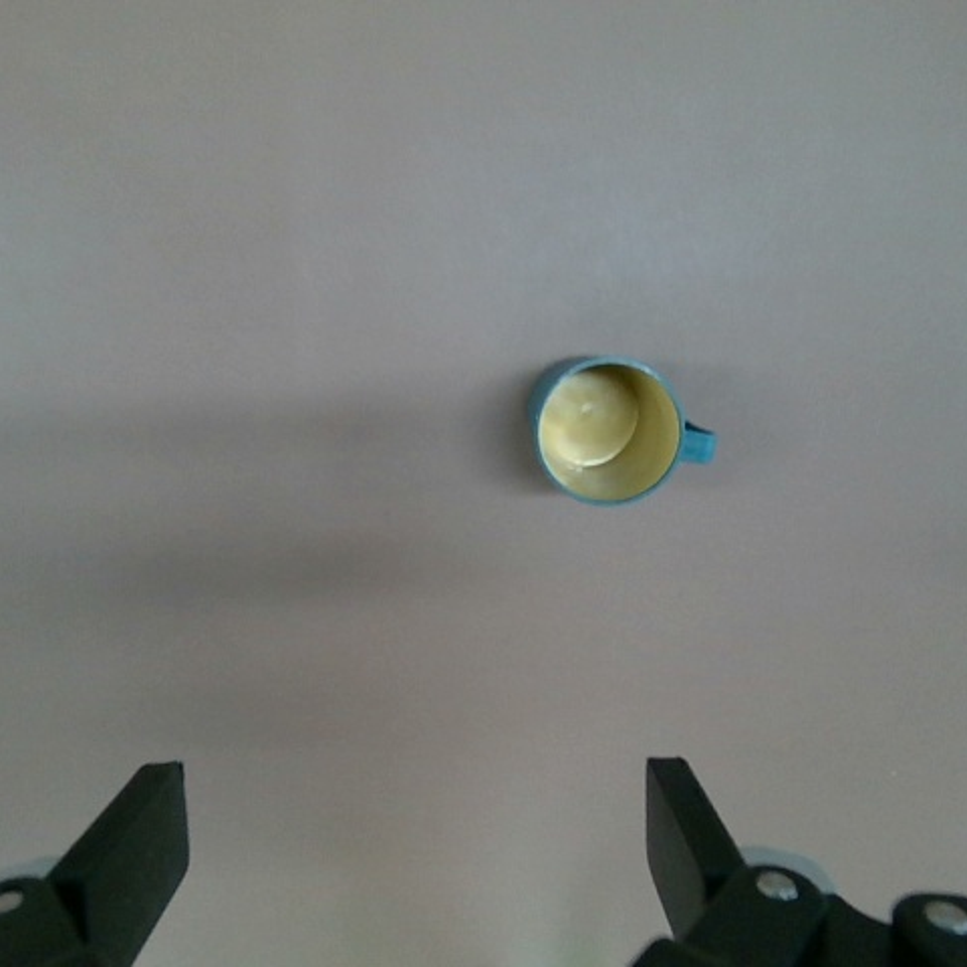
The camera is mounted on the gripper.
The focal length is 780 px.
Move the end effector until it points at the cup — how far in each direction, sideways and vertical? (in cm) right 11.1 centimetres, up 5.3 centimetres
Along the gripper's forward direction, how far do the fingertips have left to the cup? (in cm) approximately 36.3 centimetres
